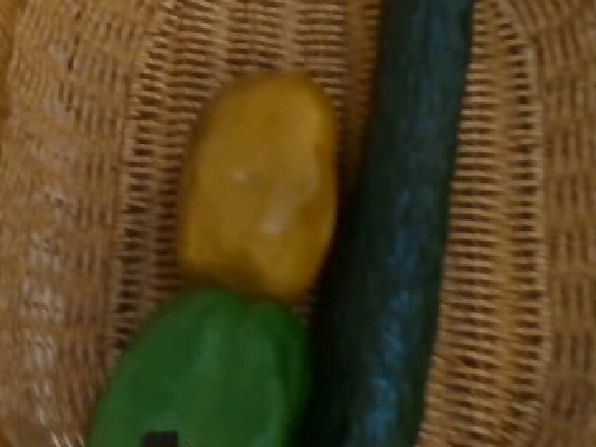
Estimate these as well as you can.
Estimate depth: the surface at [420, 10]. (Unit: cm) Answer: 37.7 centimetres
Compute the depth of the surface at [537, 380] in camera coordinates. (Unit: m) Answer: 0.380 metres
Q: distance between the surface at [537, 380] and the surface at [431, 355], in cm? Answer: 4.9 centimetres
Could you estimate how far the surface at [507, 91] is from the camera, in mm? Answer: 429 millimetres
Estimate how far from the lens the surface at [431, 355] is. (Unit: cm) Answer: 35.8 centimetres
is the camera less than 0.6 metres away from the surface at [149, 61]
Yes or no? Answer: yes
